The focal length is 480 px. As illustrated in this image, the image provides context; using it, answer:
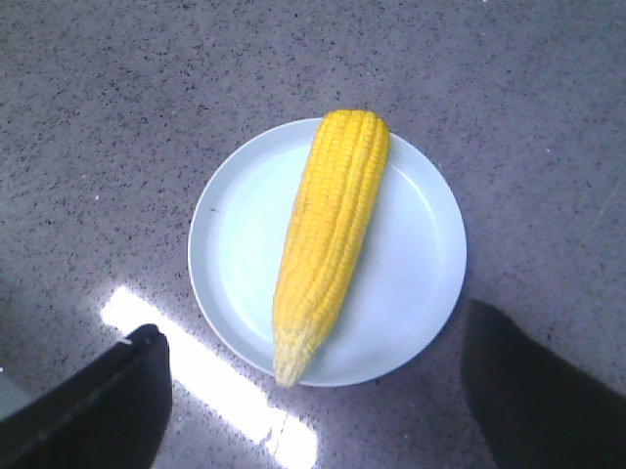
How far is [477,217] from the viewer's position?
0.342 metres

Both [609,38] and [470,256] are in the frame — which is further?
[609,38]

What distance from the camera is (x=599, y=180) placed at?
34.6cm

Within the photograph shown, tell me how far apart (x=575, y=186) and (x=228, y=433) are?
0.959ft

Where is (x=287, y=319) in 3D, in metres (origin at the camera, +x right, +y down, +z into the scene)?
(-0.014, 0.057, 0.285)

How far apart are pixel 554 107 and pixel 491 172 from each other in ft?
0.236

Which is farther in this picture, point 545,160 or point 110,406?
point 545,160

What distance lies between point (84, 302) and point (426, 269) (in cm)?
23.7

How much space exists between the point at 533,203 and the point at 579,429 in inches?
11.84

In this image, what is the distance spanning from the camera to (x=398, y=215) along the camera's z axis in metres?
0.340

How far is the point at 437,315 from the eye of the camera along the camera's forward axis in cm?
30.8

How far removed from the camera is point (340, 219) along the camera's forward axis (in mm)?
294

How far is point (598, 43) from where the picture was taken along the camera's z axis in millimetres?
376

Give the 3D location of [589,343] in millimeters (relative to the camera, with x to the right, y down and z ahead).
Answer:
(182, 79, 317)

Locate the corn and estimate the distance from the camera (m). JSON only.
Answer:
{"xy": [328, 245], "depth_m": 0.291}

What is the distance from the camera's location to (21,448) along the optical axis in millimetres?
67

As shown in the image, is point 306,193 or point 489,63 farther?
point 489,63

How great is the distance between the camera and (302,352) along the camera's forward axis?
287 mm
